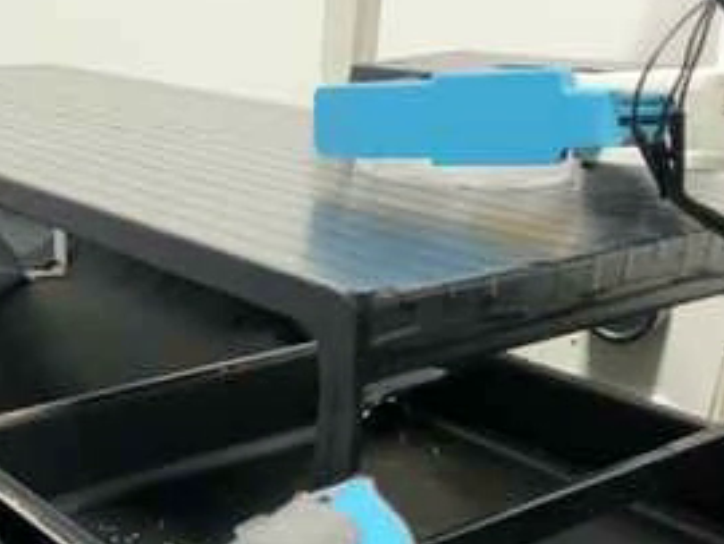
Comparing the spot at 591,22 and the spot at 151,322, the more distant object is the spot at 591,22.
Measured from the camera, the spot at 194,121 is 58.4 cm away.
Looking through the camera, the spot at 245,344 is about 73.2 cm away.
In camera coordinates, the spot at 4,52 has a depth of 123.4 cm.
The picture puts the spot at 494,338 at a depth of 33.3 cm.
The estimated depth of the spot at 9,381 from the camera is 63.8 cm.
